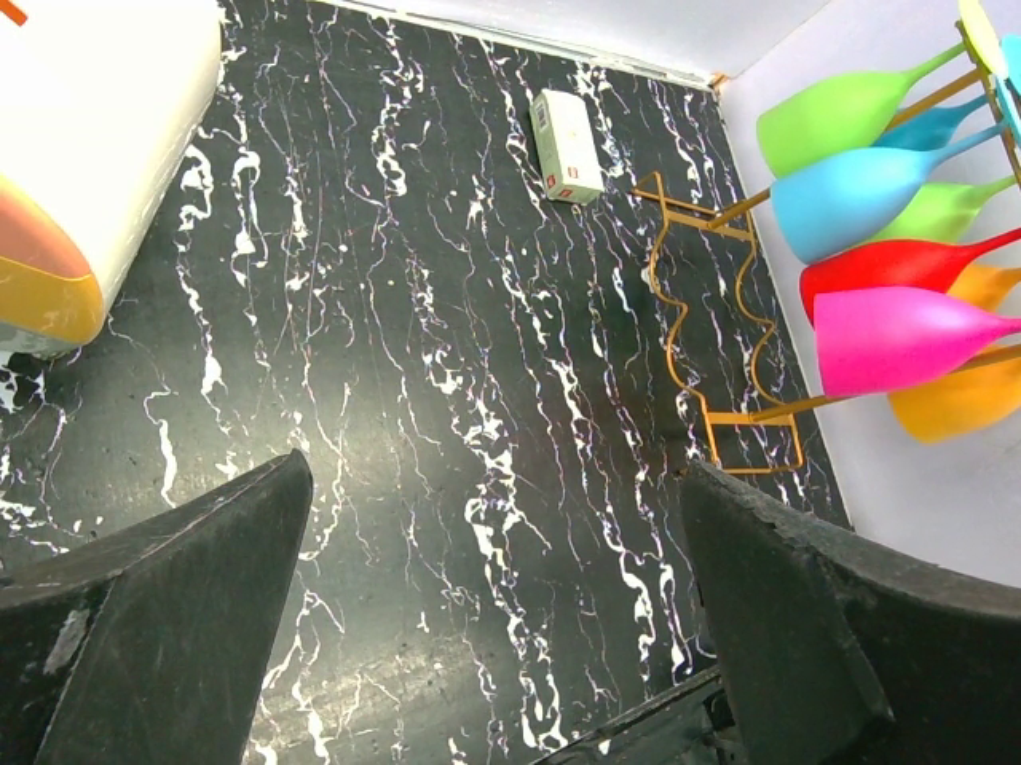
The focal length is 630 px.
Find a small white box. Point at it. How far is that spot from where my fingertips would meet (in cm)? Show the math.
Where the fingertips would meet: pixel (491, 466), depth ~ 14.9 cm
Small white box: pixel (571, 176), depth ~ 64.6 cm
Ahead = object depth - fingertip depth = 64.6 - 14.9 = 49.7 cm
Right of the fingertips ~ 7.7 cm
Down from the fingertips ~ -23.7 cm
Straight-line distance = sqrt(ahead**2 + right**2 + down**2) = sqrt(49.7**2 + 7.7**2 + (-23.7)**2) = 55.6 cm
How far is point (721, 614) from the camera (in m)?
0.119
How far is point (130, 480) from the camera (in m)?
0.404
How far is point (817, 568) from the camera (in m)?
0.083
